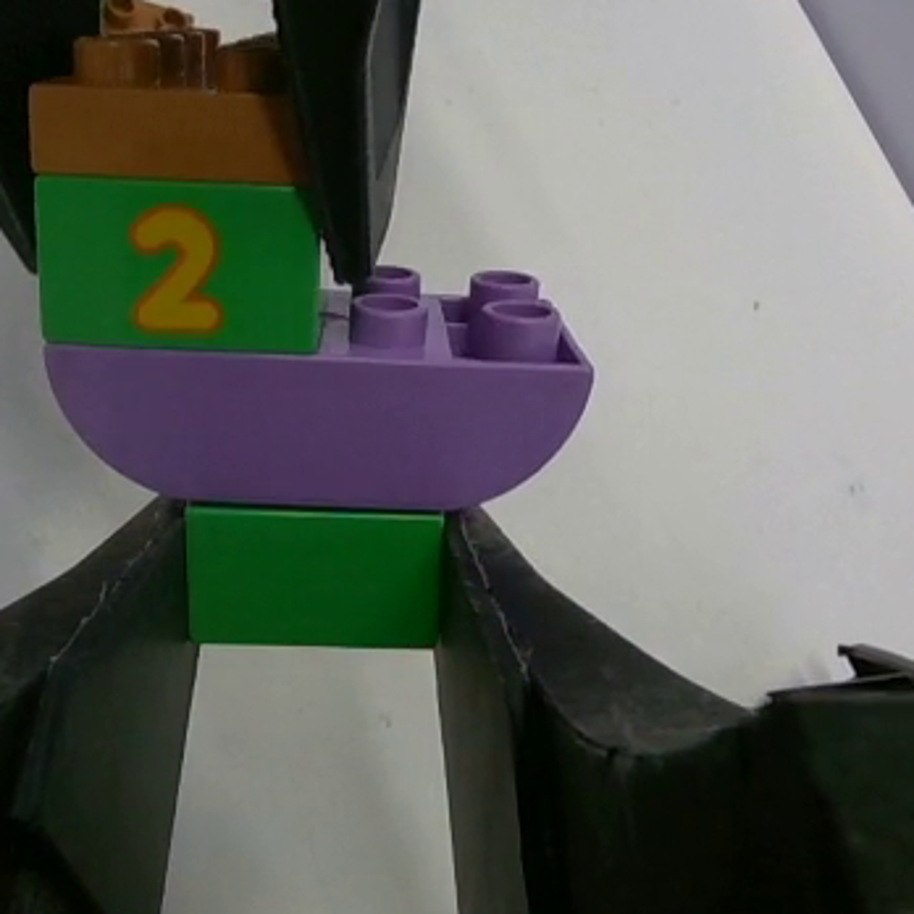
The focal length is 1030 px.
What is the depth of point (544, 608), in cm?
9.8
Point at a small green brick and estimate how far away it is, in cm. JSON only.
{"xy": [313, 573], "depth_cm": 12.6}
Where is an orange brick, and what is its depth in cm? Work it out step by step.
Pixel: (161, 127)
Endpoints: (31, 127), (296, 139)
Size in the image = √((296 - 31)² + (139 - 127)²) = 265 px
Real size ≈ 2.6 cm
Depth = focal length · real size / size in the image = 1030 · 2.6 / 265 = 10.1 cm
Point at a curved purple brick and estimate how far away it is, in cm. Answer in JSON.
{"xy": [316, 418], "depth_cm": 11.5}
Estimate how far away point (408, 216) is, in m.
0.338
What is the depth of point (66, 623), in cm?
9.3
